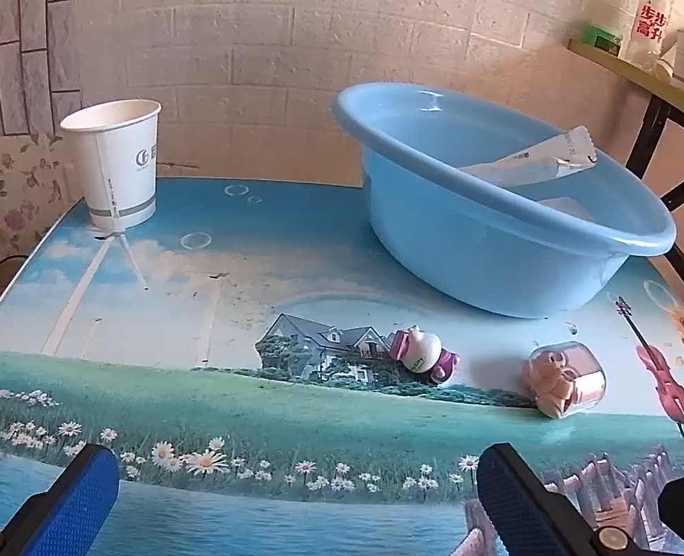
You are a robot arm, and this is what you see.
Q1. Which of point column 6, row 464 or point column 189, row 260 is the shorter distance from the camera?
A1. point column 6, row 464

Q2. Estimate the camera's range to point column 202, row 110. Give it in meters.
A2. 0.720 meters

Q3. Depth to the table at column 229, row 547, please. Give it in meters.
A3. 0.135 meters

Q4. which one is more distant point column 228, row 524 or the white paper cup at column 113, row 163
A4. the white paper cup at column 113, row 163

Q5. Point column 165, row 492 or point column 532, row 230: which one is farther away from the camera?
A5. point column 532, row 230

